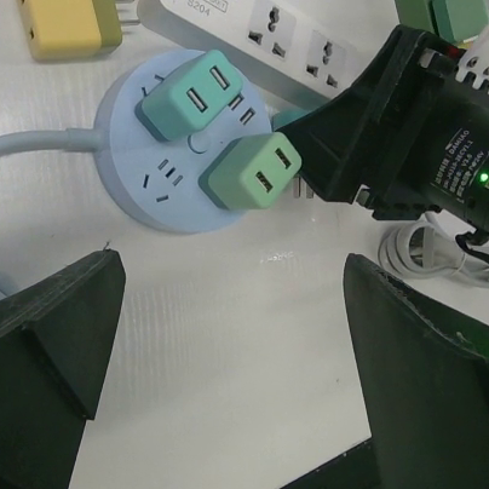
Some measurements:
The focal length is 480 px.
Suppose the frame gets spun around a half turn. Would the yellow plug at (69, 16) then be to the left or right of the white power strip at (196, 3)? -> Right.
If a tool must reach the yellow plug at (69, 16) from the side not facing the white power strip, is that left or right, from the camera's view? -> Left.
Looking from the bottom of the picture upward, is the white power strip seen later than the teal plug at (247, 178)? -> Yes.
